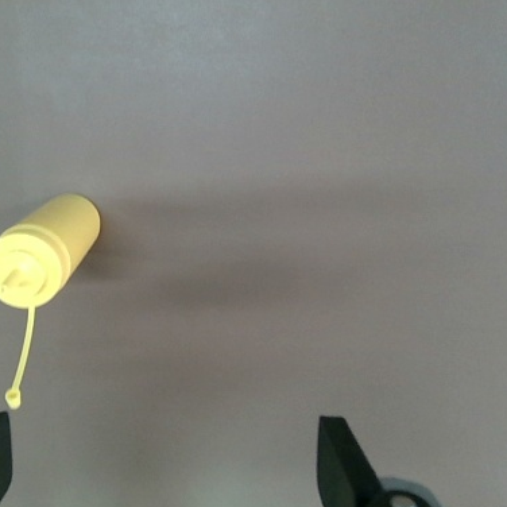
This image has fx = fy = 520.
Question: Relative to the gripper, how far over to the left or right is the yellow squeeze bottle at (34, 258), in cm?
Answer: Left: 11.6 cm.

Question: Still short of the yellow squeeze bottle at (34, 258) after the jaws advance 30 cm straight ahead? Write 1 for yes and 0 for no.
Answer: 0

